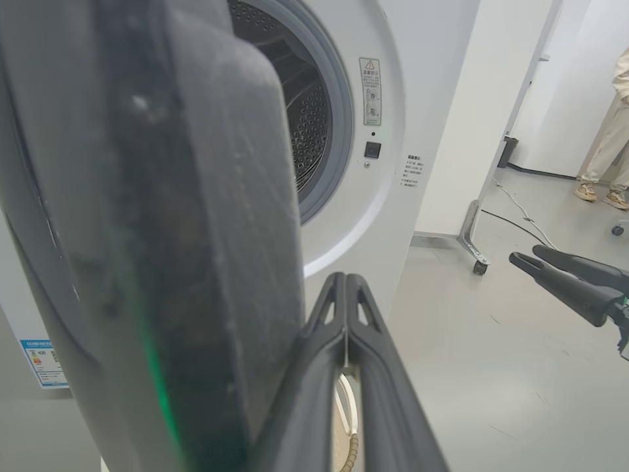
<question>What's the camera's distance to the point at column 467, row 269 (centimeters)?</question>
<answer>Somewhere near 117.8 centimeters.</answer>
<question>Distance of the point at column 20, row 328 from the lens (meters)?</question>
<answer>Close to 0.452 meters.</answer>
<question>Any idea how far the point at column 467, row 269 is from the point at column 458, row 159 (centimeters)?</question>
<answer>They're about 41.6 centimeters apart.</answer>
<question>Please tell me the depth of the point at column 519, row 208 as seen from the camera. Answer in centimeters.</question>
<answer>Around 201.7 centimeters.</answer>
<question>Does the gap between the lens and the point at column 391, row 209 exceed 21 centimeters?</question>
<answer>Yes</answer>
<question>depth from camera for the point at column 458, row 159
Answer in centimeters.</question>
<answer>Its depth is about 110.1 centimeters.</answer>
